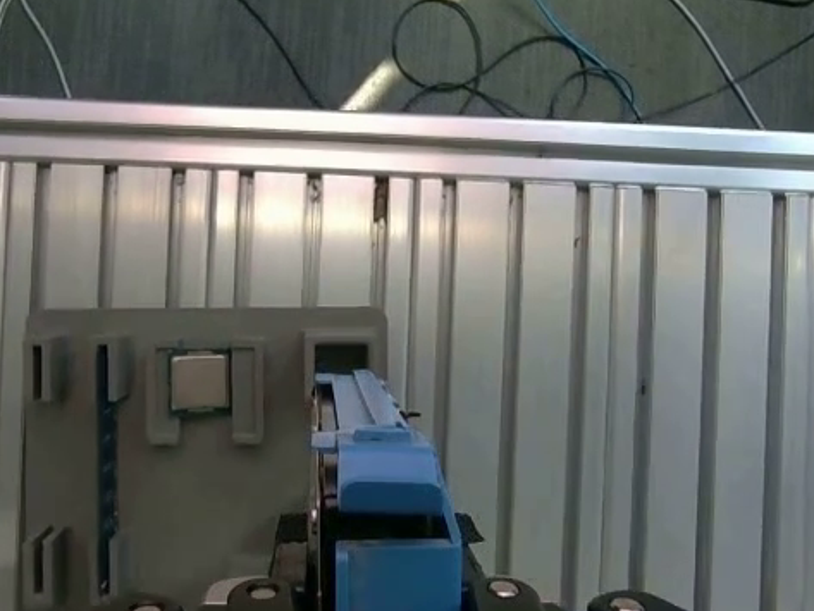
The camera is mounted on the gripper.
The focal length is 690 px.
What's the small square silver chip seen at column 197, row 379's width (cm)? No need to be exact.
3 centimeters
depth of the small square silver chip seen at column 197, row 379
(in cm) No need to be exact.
38 centimeters
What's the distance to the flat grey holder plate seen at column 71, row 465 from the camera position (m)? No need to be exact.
0.39 meters
